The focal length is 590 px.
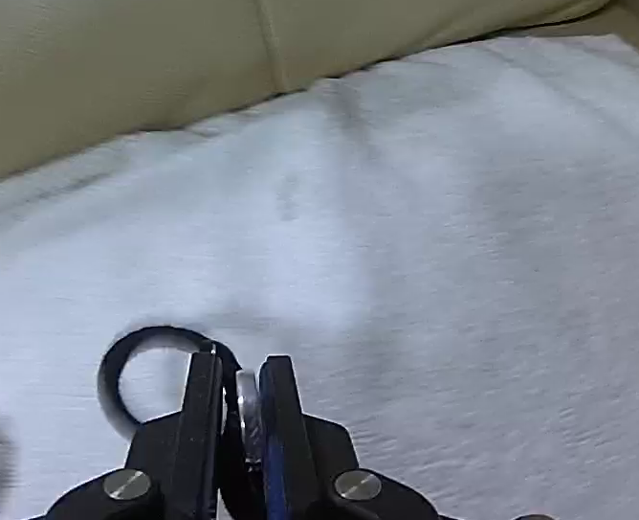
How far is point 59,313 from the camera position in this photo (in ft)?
0.577

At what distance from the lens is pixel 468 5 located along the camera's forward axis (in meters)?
0.232

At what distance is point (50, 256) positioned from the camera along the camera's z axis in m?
0.192

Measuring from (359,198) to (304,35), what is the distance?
0.083 meters

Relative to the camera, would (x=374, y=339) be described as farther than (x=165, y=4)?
No

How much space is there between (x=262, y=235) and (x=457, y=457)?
0.087 meters

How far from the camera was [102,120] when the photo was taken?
0.225 m

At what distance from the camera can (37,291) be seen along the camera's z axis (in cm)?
18.4

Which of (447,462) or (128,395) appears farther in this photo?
(128,395)

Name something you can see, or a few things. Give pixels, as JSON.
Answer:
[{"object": "dark ring", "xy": [150, 370]}]

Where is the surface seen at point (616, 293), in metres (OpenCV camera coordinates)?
(0.080, 0.010, 0.143)

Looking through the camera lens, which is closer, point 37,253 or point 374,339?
point 374,339

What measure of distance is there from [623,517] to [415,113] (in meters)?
0.147

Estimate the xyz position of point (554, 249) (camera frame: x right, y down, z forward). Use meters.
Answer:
(0.066, -0.002, 0.155)

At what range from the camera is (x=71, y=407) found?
0.504 ft

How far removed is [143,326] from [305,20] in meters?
0.133

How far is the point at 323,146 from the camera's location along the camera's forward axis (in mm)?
196

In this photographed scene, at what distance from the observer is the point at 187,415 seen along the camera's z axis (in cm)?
9.4
